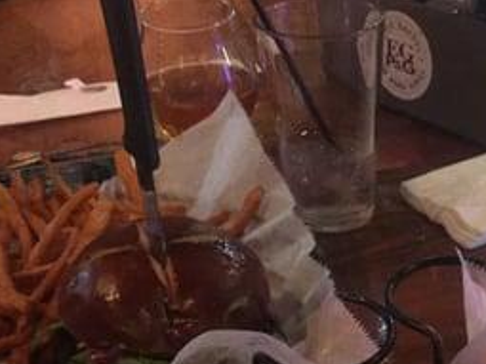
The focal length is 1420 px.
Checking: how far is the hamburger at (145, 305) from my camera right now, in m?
The hamburger at (145, 305) sits 0.706m from the camera.
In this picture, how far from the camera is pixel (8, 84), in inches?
The camera sees pixel (8, 84) at a depth of 42.3in.
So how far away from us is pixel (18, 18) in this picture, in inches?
The camera is separated from pixel (18, 18) by 47.3in.
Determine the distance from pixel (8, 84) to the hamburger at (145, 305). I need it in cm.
The segment joining pixel (8, 84) and the hamburger at (145, 305) has a length of 44.4cm.
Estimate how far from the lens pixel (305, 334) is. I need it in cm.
The estimated depth of pixel (305, 334) from the camera is 77.8cm.
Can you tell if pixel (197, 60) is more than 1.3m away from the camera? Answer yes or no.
no
